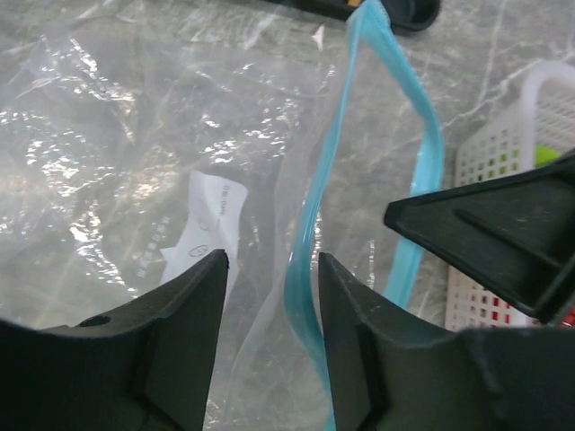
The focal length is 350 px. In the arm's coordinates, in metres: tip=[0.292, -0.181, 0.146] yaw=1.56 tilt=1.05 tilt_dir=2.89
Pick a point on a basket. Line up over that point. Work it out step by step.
Basket: pixel (499, 152)
Spot straight below the gripper: (213, 258)
Offset right in the picture ~ 0.213 m
Offset up in the picture ~ 0.088 m
Picture right, in the arm's axes = (cos(yaw), sin(yaw)) = (cos(1.56), sin(1.56)) = (0.011, 1.000)
Picture up, in the arm's axes = (-sin(yaw), cos(yaw)) = (-1.000, 0.011)
Move = offset right * picture right + offset up * picture up = 0.213 * (0.011, 1.000) + 0.088 * (-1.000, 0.011) = (-0.086, 0.214) m
Goal = tip + move = (0.292, -0.181) + (-0.086, 0.214) = (0.206, 0.033) m
Distance to move = sqrt((-0.086)**2 + 0.214**2) = 0.231 m
Lined up already (within 0.02 m)? 0.231 >= 0.02, so no
